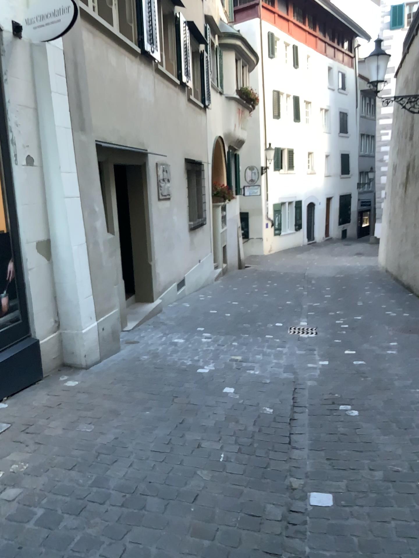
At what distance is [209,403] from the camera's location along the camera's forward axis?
11.0 ft

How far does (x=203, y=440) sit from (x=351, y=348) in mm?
2584

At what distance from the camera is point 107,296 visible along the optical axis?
475cm

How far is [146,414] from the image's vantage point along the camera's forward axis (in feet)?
10.2

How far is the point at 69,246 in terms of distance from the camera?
4.00 metres

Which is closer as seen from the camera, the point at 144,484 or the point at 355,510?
the point at 355,510

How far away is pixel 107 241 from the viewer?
489cm

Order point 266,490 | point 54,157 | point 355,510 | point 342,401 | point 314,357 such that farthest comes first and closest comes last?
point 314,357 → point 54,157 → point 342,401 → point 266,490 → point 355,510

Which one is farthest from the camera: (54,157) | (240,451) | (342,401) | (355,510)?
(54,157)

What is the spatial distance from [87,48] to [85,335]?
118 inches

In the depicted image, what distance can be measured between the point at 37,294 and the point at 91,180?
116 centimetres

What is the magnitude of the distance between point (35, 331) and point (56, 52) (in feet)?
7.37

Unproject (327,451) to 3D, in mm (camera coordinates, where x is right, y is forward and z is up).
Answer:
(671, 2656, -1009)

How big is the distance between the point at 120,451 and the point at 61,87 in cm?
287

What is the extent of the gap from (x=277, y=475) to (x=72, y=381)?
1.96 metres

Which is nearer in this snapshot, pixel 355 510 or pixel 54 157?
pixel 355 510

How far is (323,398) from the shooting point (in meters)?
3.47

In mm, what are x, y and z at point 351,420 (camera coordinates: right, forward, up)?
(931, 3066, -966)

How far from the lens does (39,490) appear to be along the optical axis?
2189 mm

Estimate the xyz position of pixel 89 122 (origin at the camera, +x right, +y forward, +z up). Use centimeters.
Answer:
(-114, 448, 144)

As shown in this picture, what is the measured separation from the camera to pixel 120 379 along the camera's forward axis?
380 cm

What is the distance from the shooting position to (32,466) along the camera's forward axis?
2.40 meters

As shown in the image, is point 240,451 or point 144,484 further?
point 240,451
